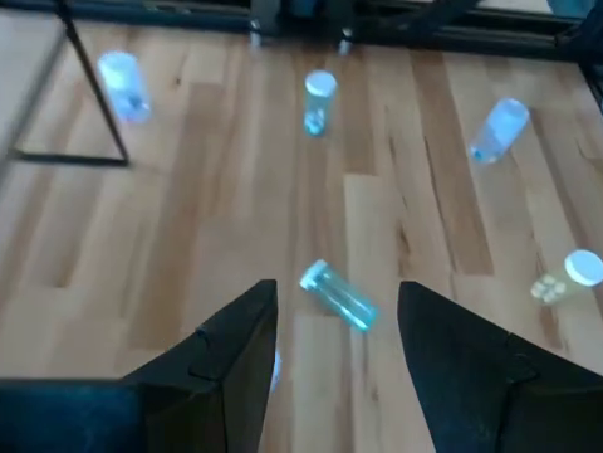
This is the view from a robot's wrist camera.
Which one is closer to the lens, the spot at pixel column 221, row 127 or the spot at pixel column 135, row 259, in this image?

the spot at pixel column 135, row 259

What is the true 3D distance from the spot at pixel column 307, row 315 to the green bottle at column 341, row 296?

0.03 m

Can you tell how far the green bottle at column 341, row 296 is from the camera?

0.32 m

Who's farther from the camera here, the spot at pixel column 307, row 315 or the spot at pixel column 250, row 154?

the spot at pixel column 250, row 154

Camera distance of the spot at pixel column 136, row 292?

0.33 m

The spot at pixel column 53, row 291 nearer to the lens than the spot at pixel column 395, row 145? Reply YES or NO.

YES

